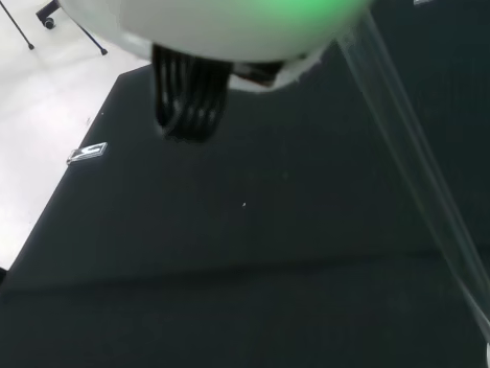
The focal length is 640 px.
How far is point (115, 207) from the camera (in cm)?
57.2
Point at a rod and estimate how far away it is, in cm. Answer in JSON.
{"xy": [414, 147], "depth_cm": 45.0}
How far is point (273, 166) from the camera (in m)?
0.508
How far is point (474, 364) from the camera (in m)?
0.322
